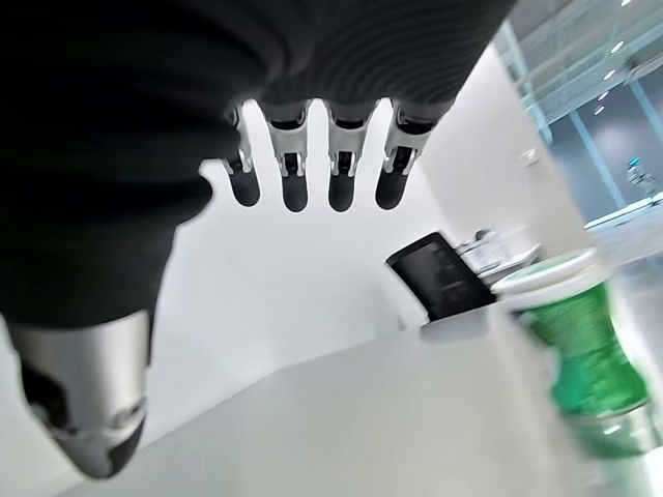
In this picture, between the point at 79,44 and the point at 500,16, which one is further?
the point at 500,16

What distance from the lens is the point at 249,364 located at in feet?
2.300

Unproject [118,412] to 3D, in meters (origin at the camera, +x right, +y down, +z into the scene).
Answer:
(-0.042, 0.032, 0.070)

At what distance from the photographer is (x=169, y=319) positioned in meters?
0.616

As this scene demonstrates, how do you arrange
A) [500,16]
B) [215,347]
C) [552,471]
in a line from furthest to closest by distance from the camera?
1. [215,347]
2. [552,471]
3. [500,16]

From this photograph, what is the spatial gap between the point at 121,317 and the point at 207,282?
65.2cm

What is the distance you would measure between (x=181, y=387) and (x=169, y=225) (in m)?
0.627

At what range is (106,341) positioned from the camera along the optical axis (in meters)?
0.063

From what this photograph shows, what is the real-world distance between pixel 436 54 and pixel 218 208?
0.725 m

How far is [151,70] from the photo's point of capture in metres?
0.045

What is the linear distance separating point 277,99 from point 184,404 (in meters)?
0.633

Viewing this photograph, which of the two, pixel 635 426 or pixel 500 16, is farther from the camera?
pixel 635 426

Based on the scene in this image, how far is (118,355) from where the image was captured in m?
0.066

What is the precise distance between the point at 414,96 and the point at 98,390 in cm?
9.7

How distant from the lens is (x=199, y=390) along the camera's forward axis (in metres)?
0.619

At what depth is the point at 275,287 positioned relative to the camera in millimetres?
796

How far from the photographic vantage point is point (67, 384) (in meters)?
0.064

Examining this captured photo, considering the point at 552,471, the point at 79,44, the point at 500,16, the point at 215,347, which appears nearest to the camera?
the point at 79,44

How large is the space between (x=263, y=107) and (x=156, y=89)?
0.245 feet

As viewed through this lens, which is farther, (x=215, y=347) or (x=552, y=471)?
(x=215, y=347)

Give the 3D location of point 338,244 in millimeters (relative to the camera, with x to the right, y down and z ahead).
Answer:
(68, -59, 987)

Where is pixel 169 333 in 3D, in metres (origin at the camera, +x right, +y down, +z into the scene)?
(-0.272, 0.129, 0.609)

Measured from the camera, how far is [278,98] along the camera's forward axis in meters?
0.079
